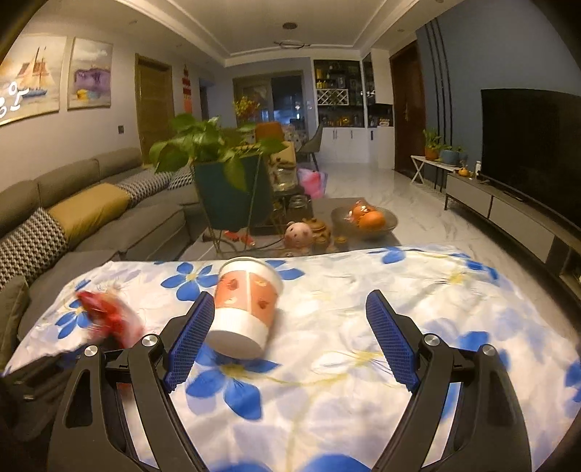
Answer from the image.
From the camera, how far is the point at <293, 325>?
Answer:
approx. 21.9 cm
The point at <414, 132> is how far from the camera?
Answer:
approx. 296.1 cm
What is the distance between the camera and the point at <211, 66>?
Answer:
approx. 337.0 cm
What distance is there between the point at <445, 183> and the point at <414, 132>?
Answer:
approx. 126.7 cm
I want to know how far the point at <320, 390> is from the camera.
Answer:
approx. 14.6 cm
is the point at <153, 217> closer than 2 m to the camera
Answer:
yep
